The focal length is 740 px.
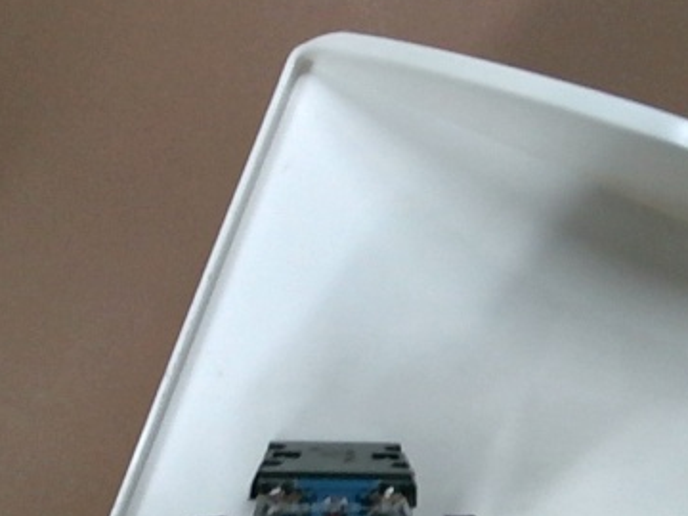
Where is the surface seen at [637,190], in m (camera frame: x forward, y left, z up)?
(0.163, -0.066, 0.015)

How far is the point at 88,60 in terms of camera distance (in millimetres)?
317

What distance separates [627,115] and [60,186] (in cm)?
25.8

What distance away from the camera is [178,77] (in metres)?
0.32

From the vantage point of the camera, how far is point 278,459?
0.548 ft

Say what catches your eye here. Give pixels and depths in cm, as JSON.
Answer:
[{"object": "drawer floor", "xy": [591, 377], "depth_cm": 17.5}]

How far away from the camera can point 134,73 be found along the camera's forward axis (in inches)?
12.51

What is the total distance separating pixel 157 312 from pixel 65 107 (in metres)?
0.09

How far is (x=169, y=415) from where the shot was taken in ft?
0.57

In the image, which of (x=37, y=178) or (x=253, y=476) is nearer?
(x=253, y=476)

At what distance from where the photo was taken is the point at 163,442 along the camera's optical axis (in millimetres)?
175

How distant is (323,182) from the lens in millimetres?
174

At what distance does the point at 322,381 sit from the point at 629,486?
0.261ft

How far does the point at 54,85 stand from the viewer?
1.043 ft

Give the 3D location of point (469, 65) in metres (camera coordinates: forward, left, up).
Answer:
(0.138, -0.023, 0.036)

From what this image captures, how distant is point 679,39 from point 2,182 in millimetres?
298

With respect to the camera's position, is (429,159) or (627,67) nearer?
(429,159)
